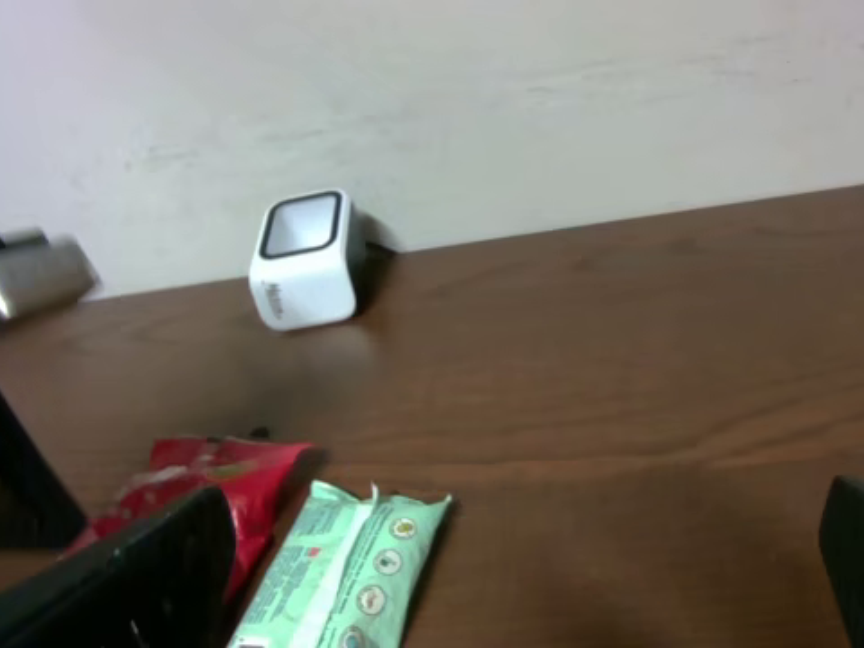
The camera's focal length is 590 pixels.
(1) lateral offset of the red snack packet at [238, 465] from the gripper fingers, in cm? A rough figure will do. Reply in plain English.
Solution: The sideways correction needed to align the end effector with the red snack packet at [238, 465] is 17 centimetres to the left.
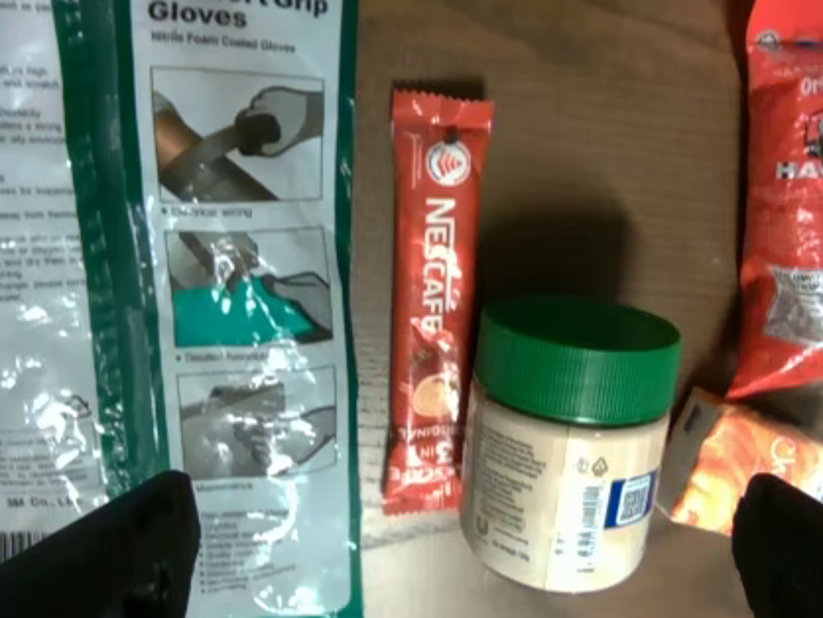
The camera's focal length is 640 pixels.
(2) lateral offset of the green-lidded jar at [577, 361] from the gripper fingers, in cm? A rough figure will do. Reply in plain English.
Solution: The sideways correction needed to align the end effector with the green-lidded jar at [577, 361] is 3 centimetres to the right.
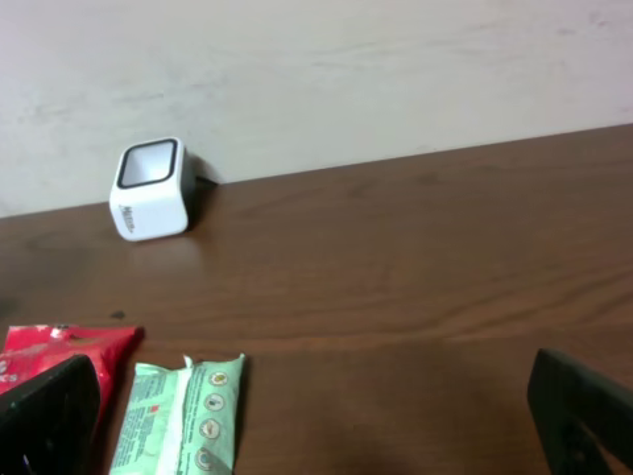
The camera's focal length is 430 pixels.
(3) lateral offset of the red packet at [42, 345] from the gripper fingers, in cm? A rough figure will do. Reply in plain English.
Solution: The sideways correction needed to align the end effector with the red packet at [42, 345] is 21 centimetres to the left.
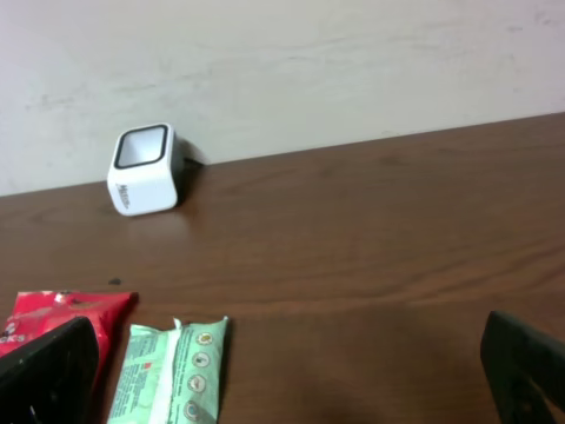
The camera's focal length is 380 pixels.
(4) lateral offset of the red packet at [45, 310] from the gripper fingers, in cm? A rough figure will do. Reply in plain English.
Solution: The sideways correction needed to align the end effector with the red packet at [45, 310] is 22 centimetres to the left.
